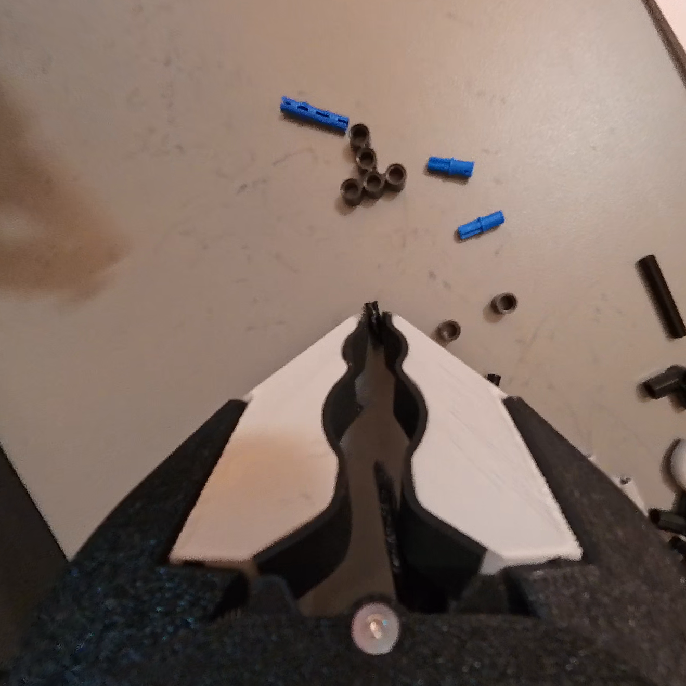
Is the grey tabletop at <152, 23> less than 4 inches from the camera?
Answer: No.
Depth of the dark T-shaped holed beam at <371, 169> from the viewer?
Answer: The dark T-shaped holed beam at <371, 169> lies at roughly 5.7 inches from the camera.
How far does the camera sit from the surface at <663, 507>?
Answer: The range from the camera to the surface at <663, 507> is 5.7 inches.
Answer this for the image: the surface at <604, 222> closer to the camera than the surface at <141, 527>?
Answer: No.
